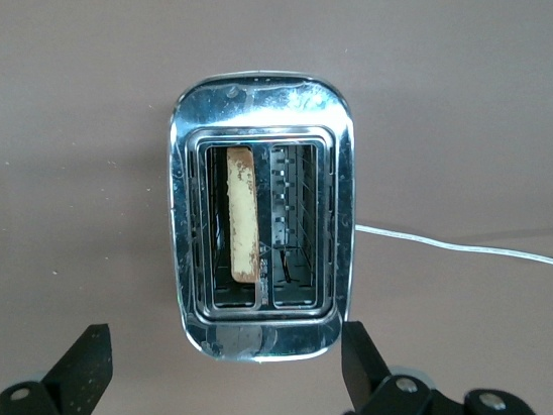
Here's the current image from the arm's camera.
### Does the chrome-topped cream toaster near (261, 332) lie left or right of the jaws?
right

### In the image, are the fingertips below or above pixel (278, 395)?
above

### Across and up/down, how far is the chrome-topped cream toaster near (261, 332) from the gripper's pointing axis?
2.0 centimeters right; 8.6 centimeters down

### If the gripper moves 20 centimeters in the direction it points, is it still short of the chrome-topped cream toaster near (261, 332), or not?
no

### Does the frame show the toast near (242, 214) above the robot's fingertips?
yes

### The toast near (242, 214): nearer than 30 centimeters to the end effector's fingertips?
yes

